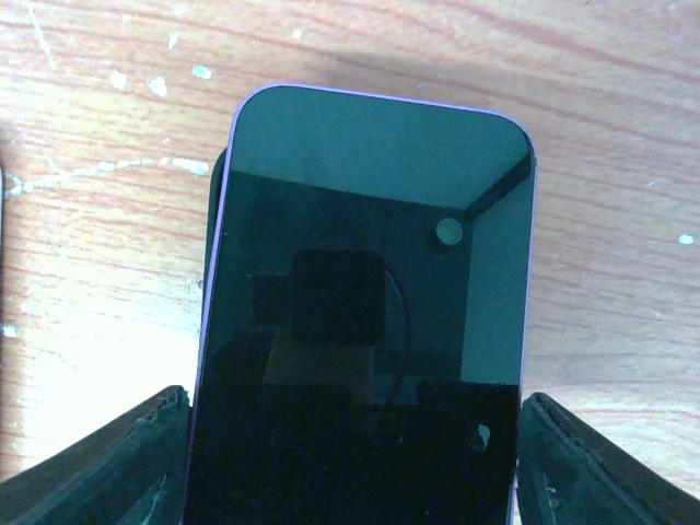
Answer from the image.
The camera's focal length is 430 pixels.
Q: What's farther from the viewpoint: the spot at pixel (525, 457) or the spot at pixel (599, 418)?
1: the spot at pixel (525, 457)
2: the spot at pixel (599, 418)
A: 2
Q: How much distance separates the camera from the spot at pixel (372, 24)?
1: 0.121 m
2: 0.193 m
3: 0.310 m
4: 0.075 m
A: 1
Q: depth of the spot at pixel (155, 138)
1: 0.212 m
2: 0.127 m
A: 2
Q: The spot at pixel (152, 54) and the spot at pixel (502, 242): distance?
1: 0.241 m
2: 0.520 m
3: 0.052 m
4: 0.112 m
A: 4
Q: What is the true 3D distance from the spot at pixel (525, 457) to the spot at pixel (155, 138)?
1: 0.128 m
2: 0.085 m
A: 1
